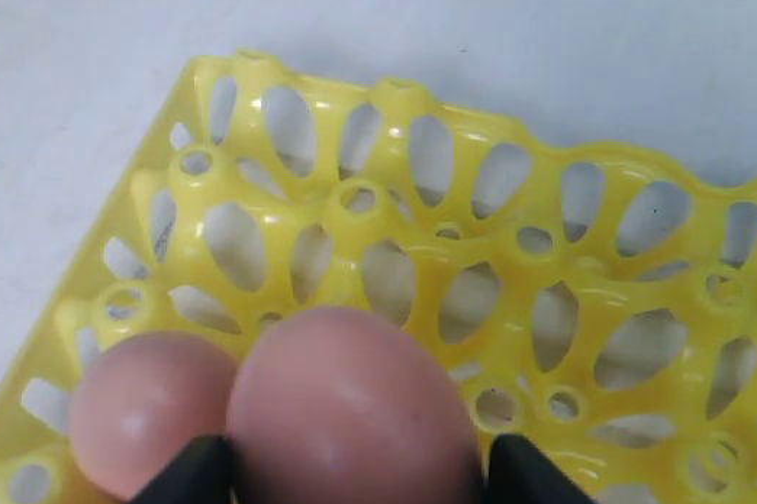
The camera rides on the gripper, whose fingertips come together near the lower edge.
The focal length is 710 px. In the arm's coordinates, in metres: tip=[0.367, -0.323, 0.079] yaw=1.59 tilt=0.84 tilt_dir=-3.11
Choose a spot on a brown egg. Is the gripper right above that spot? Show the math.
Brown egg: pixel (350, 427)
Going straight down, the gripper lands at: (359, 490)
Offset right in the image: about -0.002 m
Offset up in the image: about 0.006 m
Image right, in the arm's axes = (cos(yaw), sin(yaw)) = (cos(1.59), sin(1.59)) = (-0.019, 1.000)
Image up, in the arm's axes = (-sin(yaw), cos(yaw)) = (-1.000, -0.019)
Move = offset right * image right + offset up * image up = -0.002 * (-0.019, 1.000) + 0.006 * (-1.000, -0.019) = (-0.006, -0.002) m
Goal = tip + move = (0.367, -0.323) + (-0.006, -0.002) = (0.361, -0.325) m
Length of the move = sqrt((-0.006)^2 + (-0.002)^2) = 0.006 m
Lined up (within 0.02 m)? 0.006 < 0.02, so yes
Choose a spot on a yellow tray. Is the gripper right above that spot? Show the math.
Yellow tray: pixel (615, 304)
Going straight down, the gripper lands at: (359, 490)
Offset right in the image: about 0.070 m
Offset up in the image: about 0.064 m
Image right, in the arm's axes = (cos(yaw), sin(yaw)) = (cos(1.59), sin(1.59)) = (-0.019, 1.000)
Image up, in the arm's axes = (-sin(yaw), cos(yaw)) = (-1.000, -0.019)
Move = offset right * image right + offset up * image up = 0.070 * (-0.019, 1.000) + 0.064 * (-1.000, -0.019) = (-0.065, 0.069) m
Goal = tip + move = (0.367, -0.323) + (-0.065, 0.069) = (0.302, -0.254) m
Length of the move = sqrt((-0.065)^2 + 0.069^2) = 0.095 m
Lined up (within 0.02 m)? 0.095 >= 0.02, so no
